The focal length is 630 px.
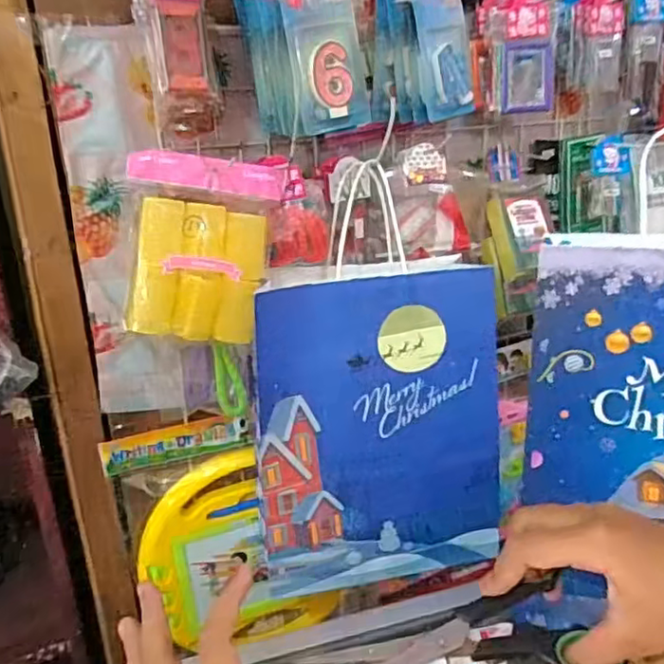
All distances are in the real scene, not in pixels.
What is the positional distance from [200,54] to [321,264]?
22.8 cm

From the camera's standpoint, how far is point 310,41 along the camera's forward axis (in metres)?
0.537

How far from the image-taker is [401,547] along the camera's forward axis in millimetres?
686

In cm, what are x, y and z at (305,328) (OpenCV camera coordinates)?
(-2.5, -0.3, 60.5)

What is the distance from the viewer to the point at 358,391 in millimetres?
641

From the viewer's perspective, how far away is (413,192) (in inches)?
27.47

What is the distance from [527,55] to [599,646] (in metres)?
0.582

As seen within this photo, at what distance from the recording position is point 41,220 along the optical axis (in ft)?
2.022

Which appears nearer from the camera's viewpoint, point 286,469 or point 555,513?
point 555,513

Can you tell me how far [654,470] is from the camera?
0.505 meters

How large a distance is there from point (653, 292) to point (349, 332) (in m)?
0.273

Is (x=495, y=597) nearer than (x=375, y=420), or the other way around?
(x=495, y=597)

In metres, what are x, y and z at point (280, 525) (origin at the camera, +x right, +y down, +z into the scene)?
(-0.052, 0.195, 0.640)

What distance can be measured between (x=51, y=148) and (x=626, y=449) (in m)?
0.582

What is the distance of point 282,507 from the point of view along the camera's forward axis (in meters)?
0.635

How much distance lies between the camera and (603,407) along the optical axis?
0.508 m

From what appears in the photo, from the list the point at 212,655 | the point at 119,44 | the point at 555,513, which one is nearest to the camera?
the point at 212,655

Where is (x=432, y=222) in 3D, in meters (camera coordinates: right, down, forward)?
(0.114, -0.125, 0.716)

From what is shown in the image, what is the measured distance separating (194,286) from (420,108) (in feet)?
0.974

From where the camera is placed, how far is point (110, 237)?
0.647m

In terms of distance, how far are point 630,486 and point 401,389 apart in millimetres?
230

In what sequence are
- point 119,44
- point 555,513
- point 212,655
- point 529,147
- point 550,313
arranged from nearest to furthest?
1. point 212,655
2. point 555,513
3. point 550,313
4. point 119,44
5. point 529,147

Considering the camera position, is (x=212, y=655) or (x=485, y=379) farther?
(x=485, y=379)
